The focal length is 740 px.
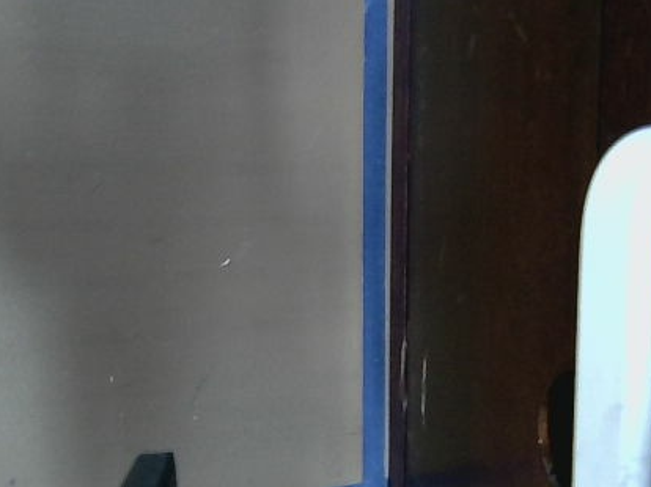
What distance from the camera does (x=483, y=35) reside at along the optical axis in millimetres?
230

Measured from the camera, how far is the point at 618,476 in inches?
4.97

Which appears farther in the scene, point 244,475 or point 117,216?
point 244,475

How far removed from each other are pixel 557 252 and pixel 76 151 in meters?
0.160

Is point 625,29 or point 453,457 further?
point 453,457

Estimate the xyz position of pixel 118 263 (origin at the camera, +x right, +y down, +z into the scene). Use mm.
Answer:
(-73, 7, 261)

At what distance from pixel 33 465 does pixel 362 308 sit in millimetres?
133

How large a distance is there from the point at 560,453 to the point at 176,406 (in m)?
0.139

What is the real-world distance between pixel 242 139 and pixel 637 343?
0.176 metres

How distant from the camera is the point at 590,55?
186 millimetres

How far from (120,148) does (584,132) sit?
154mm

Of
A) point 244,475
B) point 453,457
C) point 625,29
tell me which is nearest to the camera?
point 625,29

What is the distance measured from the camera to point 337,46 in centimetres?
27.8

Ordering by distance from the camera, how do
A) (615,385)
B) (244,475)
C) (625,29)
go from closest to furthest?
(615,385), (625,29), (244,475)

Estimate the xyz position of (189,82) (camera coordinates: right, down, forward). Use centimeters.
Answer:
(-4.8, -5.7, 26.1)

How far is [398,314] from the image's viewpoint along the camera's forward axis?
0.951 feet

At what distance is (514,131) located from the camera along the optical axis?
0.217 meters

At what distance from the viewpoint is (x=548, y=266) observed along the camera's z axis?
0.207m

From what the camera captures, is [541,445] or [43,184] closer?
[541,445]

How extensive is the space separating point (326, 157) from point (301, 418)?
10.3 cm

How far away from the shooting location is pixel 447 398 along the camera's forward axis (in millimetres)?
259

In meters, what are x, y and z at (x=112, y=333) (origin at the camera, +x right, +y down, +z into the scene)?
(-0.076, 0.032, 0.263)

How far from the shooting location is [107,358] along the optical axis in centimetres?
26.4
